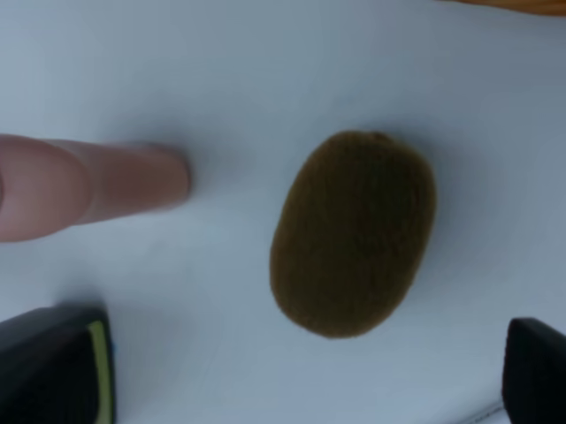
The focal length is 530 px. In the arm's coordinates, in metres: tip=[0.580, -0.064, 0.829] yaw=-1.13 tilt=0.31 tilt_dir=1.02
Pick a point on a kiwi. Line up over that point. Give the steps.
Kiwi: pixel (354, 234)
Spot straight below the gripper: (329, 279)
Offset right in the picture ≈ 0.007 m
Offset up in the picture ≈ 0.015 m
Picture right, in the arm's axes = (cos(yaw), sin(yaw)) = (cos(-1.13), sin(-1.13)) = (0.427, -0.904)
Picture up, in the arm's axes = (-sin(yaw), cos(yaw)) = (0.904, 0.427)
Move = offset right × picture right + offset up × picture up = 0.007 × (0.427, -0.904) + 0.015 × (0.904, 0.427) = (0.017, 0.000) m
Target = tip + move = (0.580, -0.064) + (0.017, 0.000) = (0.597, -0.064) m
Distance to move = √(0.017² + 0.000²) = 0.017 m
Lined up before the move (within 0.02 m)? 0.017 < 0.02, so yes
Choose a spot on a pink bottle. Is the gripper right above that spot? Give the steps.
Pink bottle: pixel (80, 185)
Spot straight below the gripper: (329, 279)
Offset right in the picture ≈ -0.067 m
Offset up in the picture ≈ 0.035 m
Picture right, in the arm's axes = (cos(yaw), sin(yaw)) = (cos(-1.13), sin(-1.13)) = (0.427, -0.904)
Picture up, in the arm's axes = (-sin(yaw), cos(yaw)) = (0.904, 0.427)
Move = offset right × picture right + offset up × picture up = -0.067 × (0.427, -0.904) + 0.035 × (0.904, 0.427) = (0.003, 0.076) m
Target = tip + move = (0.580, -0.064) + (0.003, 0.076) = (0.583, 0.012) m
Distance to move = √(0.003² + 0.076²) = 0.076 m
Lined up (within 0.02 m)? 0.076 ≥ 0.02, so no
